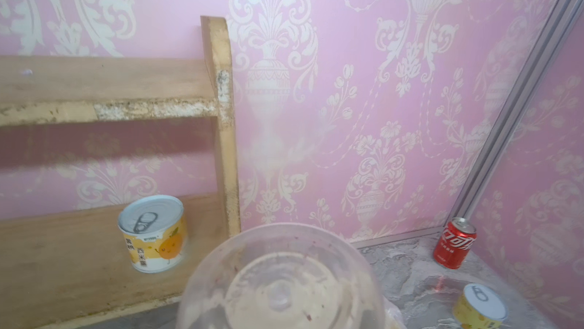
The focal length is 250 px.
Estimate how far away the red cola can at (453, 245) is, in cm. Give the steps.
Physical size ~ 12.3 cm
Edge pixels: (442, 265), (467, 220)
Size in pixels = sqrt((467 - 442)**2 + (265 - 220)**2) = 51 px
Depth = focal length * physical size / size in pixels = 250 * 12.3 / 51 = 60.3 cm
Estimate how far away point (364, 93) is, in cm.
48.7
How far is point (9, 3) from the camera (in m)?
0.299
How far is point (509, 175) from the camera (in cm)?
63.5
